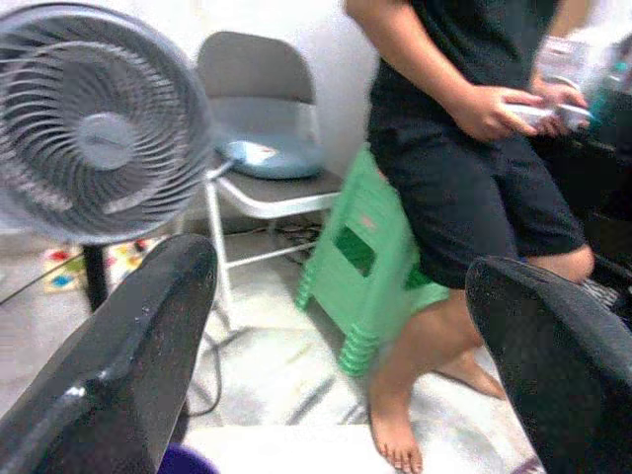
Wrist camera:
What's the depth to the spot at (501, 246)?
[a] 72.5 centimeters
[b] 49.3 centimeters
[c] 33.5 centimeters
[a]
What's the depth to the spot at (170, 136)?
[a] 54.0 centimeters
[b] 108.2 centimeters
[a]
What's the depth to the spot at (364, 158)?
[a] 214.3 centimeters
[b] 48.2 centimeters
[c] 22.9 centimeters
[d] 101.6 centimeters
[d]
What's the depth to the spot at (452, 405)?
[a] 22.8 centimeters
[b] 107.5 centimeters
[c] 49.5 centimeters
[b]
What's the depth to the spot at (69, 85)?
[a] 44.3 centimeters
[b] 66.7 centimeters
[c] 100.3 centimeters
[a]
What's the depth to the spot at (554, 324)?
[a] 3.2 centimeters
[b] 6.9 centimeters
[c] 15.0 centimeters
[b]
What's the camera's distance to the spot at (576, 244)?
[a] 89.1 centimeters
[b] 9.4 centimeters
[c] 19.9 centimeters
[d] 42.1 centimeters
[a]
